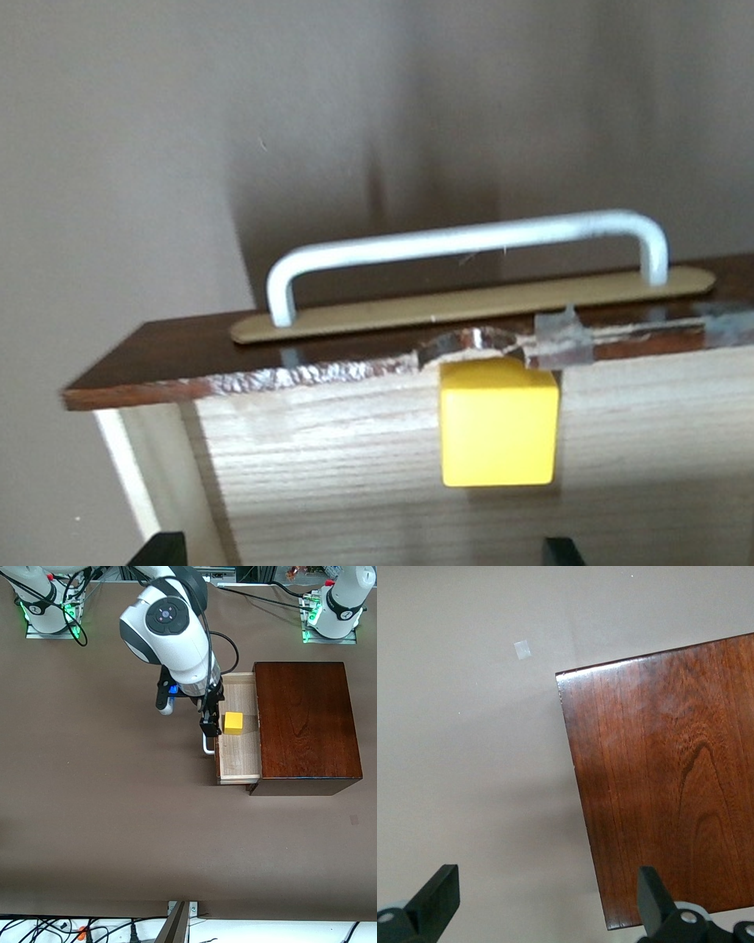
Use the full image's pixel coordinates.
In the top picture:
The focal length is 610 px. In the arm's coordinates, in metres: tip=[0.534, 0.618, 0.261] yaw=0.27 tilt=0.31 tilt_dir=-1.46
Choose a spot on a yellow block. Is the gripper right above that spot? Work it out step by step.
Yellow block: at (499, 423)
Spot straight below the gripper: (408, 258)
Gap right in the picture ~ 0.044 m
Gap up in the picture ~ -0.021 m
Picture right, in the arm's axes = (cos(yaw), sin(yaw)) = (cos(0.27), sin(0.27)) = (0.964, 0.267)
Picture up, in the arm's axes = (-sin(yaw), cos(yaw)) = (-0.267, 0.964)
Move = gap right * picture right + gap up * picture up = 0.044 * (0.964, 0.267) + (-0.021) * (-0.267, 0.964) = (0.048, -0.008) m
Target = tip + move = (0.534, 0.618) + (0.048, -0.008) = (0.582, 0.610) m
Distance to move = sqrt(0.048**2 + (-0.008)**2) = 0.049 m
Lined up (within 0.02 m)? 0.049 >= 0.02, so no
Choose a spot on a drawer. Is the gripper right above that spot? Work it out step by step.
Drawer: at (359, 493)
Spot straight below the gripper: (408, 258)
Gap right in the picture ~ -0.022 m
Gap up in the picture ~ -0.096 m
Picture right, in the arm's axes = (cos(yaw), sin(yaw)) = (cos(0.27), sin(0.27)) = (0.964, 0.267)
Picture up, in the arm's axes = (-sin(yaw), cos(yaw)) = (-0.267, 0.964)
Move = gap right * picture right + gap up * picture up = -0.022 * (0.964, 0.267) + (-0.096) * (-0.267, 0.964) = (0.004, -0.098) m
Target = tip + move = (0.534, 0.618) + (0.004, -0.098) = (0.538, 0.520) m
Distance to move = sqrt(0.004**2 + (-0.098)**2) = 0.098 m
Lined up (within 0.02 m)? 0.098 >= 0.02, so no
